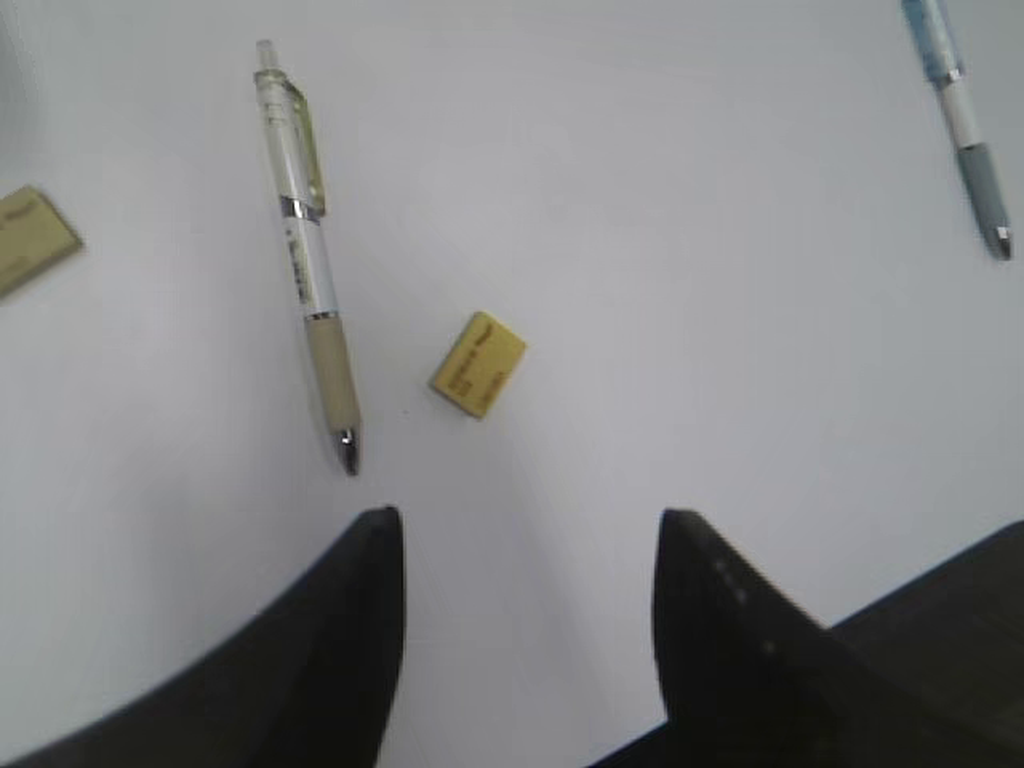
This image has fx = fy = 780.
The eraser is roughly 23 mm across.
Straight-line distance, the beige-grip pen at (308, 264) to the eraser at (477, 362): 65 mm.
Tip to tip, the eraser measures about 32 mm.
